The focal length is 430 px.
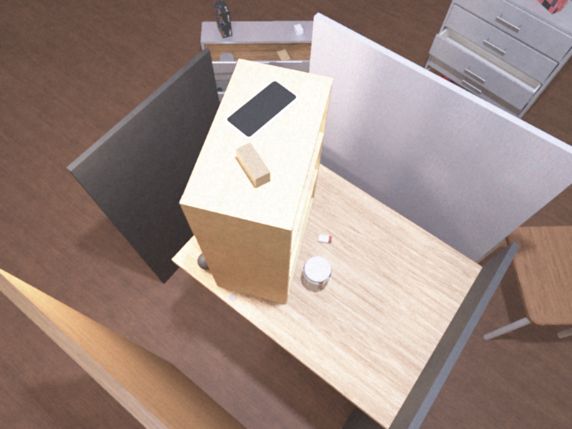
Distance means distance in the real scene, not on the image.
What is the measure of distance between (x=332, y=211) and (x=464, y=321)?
0.534m

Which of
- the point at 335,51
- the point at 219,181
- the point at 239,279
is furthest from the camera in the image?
the point at 335,51

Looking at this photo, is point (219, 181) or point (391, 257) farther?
point (391, 257)

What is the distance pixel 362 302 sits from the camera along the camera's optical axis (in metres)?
1.326

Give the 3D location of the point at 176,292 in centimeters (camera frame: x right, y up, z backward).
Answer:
(-57.5, -41.1, -225.5)

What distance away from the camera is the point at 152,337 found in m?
2.155

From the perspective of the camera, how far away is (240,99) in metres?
0.946

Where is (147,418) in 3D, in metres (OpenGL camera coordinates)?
(-0.215, -0.317, -0.667)

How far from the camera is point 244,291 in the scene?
1.309 meters

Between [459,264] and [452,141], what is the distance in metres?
0.395

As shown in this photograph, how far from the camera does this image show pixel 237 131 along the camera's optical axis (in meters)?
0.905

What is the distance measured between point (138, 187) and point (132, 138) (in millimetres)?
240

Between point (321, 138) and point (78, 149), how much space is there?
2.041 meters

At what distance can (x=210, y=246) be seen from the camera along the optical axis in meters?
1.014

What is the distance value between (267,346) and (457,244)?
3.436 feet

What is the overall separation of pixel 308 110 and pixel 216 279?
1.939ft

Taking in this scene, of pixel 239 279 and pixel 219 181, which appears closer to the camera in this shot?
pixel 219 181

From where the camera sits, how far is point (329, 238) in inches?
55.12

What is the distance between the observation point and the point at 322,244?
55.46 inches

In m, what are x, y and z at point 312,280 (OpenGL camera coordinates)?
(0.078, -0.193, -1.253)

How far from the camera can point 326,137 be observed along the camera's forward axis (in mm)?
1688

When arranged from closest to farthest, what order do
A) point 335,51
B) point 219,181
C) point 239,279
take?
point 219,181, point 239,279, point 335,51
